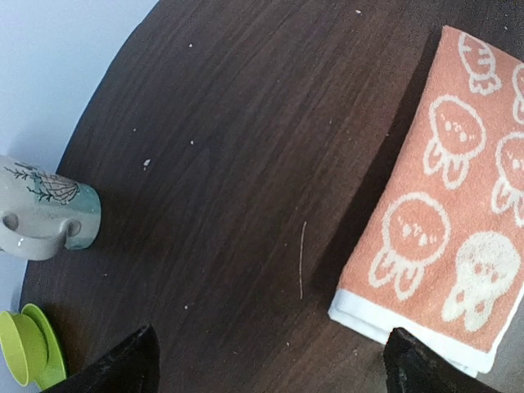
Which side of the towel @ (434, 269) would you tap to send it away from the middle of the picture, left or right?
Left
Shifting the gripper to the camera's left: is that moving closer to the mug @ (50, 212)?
Yes
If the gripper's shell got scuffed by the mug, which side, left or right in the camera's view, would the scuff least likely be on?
Right
